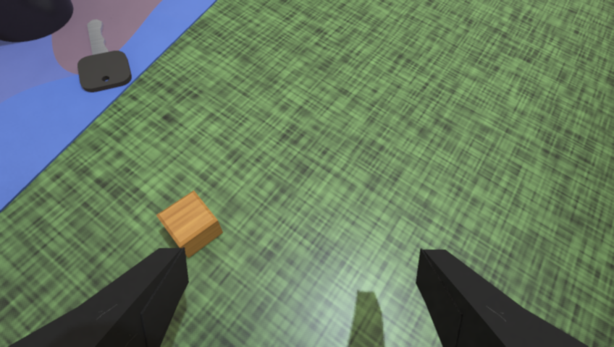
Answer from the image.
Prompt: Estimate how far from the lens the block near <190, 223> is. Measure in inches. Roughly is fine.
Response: Roughly 5 inches

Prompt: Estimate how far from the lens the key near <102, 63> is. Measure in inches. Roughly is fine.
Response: Roughly 8 inches

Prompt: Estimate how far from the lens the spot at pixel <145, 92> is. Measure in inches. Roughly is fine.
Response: Roughly 7 inches

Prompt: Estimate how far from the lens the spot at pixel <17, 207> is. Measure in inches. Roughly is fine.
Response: Roughly 6 inches

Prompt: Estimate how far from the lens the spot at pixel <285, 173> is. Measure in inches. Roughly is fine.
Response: Roughly 7 inches

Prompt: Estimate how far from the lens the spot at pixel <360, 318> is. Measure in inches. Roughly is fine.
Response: Roughly 6 inches

